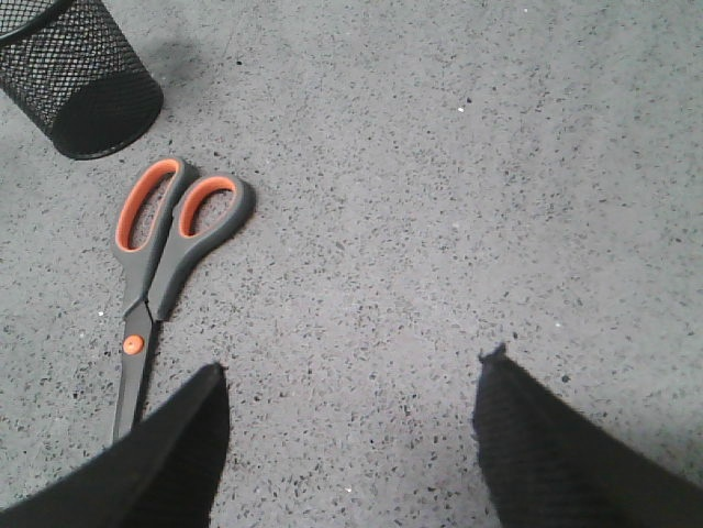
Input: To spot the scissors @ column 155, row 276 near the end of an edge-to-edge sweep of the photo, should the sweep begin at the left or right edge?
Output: Right
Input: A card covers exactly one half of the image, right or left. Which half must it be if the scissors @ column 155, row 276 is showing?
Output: Right
